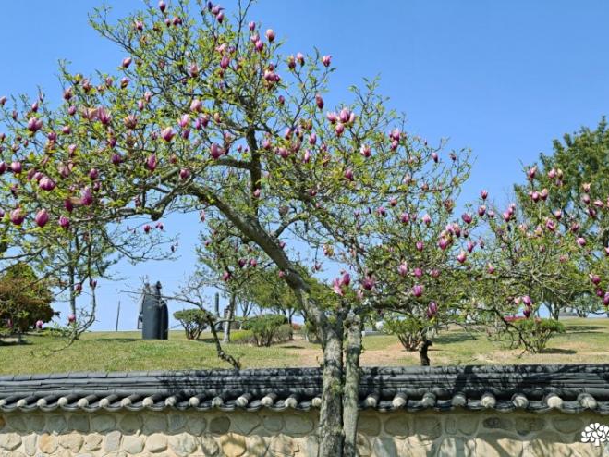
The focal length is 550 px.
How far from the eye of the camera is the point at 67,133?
548 cm

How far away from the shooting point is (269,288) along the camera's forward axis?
10140 mm

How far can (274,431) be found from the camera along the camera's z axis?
21.2ft

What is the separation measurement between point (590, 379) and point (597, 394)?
21 cm

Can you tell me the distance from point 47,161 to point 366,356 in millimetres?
14267

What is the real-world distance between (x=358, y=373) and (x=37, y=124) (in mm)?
3798

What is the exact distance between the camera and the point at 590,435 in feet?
18.8

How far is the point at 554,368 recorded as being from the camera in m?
6.08

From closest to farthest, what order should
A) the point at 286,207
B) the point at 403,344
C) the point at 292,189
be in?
the point at 292,189 < the point at 286,207 < the point at 403,344

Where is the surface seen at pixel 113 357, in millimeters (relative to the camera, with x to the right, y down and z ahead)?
(-5522, 3720, 15646)

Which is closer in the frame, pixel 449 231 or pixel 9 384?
pixel 449 231

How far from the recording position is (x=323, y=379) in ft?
18.1

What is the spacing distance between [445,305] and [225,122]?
3.02m

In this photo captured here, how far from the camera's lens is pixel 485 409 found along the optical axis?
19.1ft

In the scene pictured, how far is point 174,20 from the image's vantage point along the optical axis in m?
6.52

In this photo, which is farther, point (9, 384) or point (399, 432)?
point (9, 384)

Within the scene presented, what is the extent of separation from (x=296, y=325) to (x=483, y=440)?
27.6m

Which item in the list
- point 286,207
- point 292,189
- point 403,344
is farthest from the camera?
point 403,344

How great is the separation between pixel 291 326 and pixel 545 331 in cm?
1152

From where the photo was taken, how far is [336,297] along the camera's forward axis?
19.5ft

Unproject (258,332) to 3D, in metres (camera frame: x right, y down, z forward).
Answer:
(-1.94, 4.36, 22.96)

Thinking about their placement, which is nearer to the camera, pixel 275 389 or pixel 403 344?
pixel 275 389

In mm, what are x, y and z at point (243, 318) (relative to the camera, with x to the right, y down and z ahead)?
(-743, 1096, 6647)
